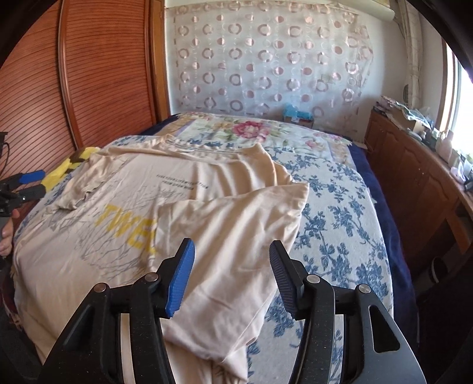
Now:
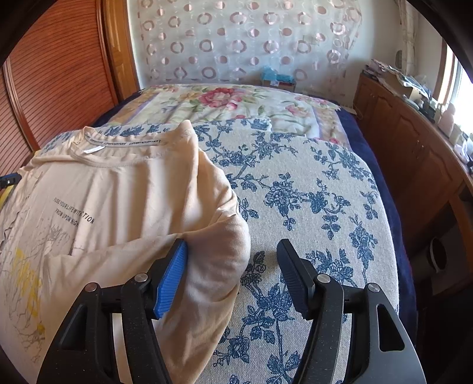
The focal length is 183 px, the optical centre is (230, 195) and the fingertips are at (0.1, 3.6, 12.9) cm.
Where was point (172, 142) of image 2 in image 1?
[251, 153]
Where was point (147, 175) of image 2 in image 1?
[243, 168]
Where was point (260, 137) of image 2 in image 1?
[299, 157]
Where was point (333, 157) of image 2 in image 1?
[340, 170]
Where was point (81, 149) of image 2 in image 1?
[173, 148]
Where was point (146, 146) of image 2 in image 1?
[231, 154]
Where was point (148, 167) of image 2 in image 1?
[244, 165]
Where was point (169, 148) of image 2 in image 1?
[251, 157]
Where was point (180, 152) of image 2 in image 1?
[259, 159]
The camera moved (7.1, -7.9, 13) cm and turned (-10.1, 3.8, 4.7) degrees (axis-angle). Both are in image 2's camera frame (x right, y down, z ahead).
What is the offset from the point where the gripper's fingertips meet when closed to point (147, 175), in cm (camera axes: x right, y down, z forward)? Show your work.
Same point in image 1: (243, 168)
Lens distortion: too large to triangulate
Depth by eye ~ 15.6 cm
Right of the camera ~ -7.7 cm
Down from the camera ~ -1.9 cm
Offset = (right, down, depth) - fingertips = (-7.7, -1.9, 15.6) - (0.1, 3.6, 12.9) = (-7.8, -5.5, 2.7) cm
Is that point where the fingertips would close? no
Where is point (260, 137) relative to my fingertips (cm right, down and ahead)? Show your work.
Same point in image 1: (299, 157)
Lens distortion: too large to triangulate
Depth by eye ~ 20.6 cm
Right of the camera ~ 3.5 cm
Down from the camera ~ -6.9 cm
Offset = (right, down, depth) - fingertips = (3.5, -6.9, 20.6) - (0.1, 3.6, 12.9) = (3.4, -10.5, 7.7) cm
Is that point where the fingertips would close? no
